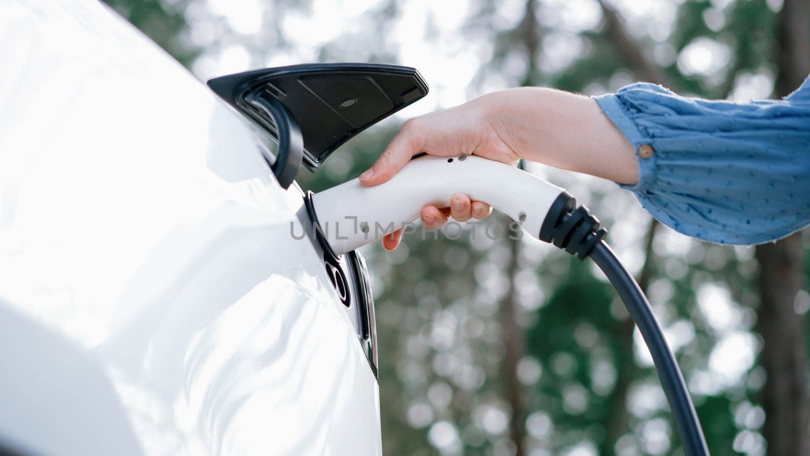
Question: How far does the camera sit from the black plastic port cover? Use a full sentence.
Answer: The photo places the black plastic port cover at a depth of 90.7 cm.

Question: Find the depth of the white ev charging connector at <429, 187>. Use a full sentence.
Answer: The white ev charging connector at <429, 187> has a depth from the camera of 100.6 cm.

